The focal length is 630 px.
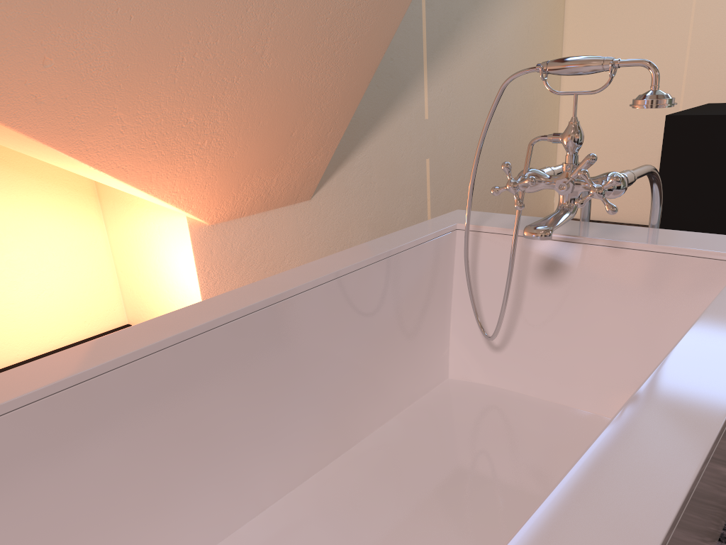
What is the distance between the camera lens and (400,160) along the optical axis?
9.65 ft

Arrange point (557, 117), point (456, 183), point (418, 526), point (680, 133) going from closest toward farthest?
point (418, 526)
point (680, 133)
point (456, 183)
point (557, 117)

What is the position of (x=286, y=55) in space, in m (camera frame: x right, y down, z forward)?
(-0.21, -0.68, 1.76)

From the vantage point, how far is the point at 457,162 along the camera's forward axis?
10.9 ft

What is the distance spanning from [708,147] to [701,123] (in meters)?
0.11

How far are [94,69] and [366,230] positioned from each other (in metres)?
1.60

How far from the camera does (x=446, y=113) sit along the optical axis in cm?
317

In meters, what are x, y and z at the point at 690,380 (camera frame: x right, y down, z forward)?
(0.38, 0.10, 0.72)

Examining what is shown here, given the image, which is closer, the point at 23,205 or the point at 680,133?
the point at 23,205

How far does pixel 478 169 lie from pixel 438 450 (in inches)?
99.0

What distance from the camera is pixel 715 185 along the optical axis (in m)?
2.76

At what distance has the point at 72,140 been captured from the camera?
1477 mm

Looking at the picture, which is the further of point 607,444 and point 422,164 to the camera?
point 422,164

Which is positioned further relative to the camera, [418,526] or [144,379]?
[418,526]

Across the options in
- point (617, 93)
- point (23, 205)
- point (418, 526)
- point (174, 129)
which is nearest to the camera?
point (418, 526)

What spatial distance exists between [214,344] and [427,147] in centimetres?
230

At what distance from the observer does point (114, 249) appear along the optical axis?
8.08ft

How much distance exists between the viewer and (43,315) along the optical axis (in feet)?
7.64

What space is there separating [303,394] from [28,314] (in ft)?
5.10

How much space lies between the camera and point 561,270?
1392 millimetres

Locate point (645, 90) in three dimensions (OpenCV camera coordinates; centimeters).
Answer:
(172, -126, 384)

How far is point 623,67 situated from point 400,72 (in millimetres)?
1829

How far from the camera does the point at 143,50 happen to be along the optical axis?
4.66 ft
